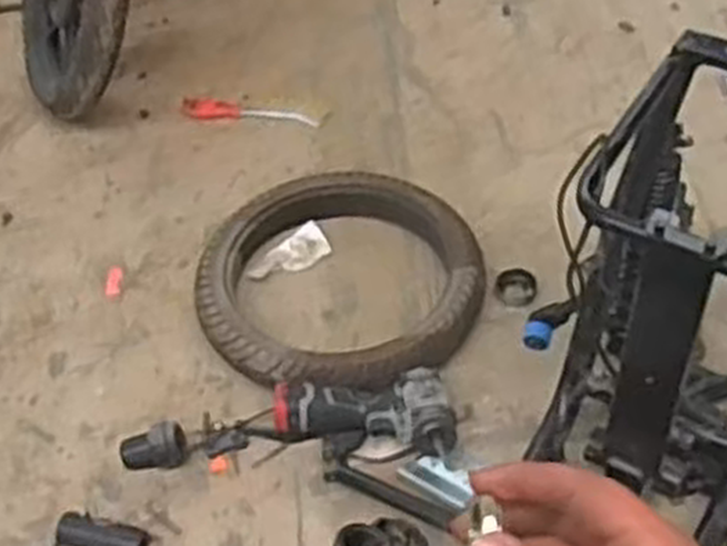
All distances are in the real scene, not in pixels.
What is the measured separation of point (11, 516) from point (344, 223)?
581 mm

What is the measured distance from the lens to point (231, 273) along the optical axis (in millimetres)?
1360

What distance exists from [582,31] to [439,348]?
74.9 centimetres

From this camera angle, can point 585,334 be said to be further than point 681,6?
No

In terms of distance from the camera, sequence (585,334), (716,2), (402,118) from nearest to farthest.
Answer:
(585,334)
(402,118)
(716,2)

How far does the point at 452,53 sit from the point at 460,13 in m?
0.113

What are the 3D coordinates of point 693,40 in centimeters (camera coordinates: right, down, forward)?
(31.4, -22.1, 99.8)

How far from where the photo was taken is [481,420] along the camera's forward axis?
4.030 feet

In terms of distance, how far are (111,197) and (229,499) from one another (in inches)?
21.66

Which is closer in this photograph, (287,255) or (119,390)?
(119,390)

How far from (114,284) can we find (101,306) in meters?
0.040

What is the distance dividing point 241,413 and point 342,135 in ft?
1.723

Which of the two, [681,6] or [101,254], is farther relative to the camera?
[681,6]

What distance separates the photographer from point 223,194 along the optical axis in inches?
59.76

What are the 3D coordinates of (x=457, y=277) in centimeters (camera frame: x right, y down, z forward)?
(11.9, 0.6, 132.0)

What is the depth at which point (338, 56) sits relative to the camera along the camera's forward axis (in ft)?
5.679

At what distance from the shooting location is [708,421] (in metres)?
1.115

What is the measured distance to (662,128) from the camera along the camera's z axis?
1067 mm

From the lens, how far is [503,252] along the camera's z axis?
1.379 metres

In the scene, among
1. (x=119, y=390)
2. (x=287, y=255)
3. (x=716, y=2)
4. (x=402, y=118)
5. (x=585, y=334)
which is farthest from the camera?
(x=716, y=2)

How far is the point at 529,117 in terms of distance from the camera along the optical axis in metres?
1.573

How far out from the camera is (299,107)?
164.7 centimetres

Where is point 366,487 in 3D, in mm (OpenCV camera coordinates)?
(3, 240, 1166)
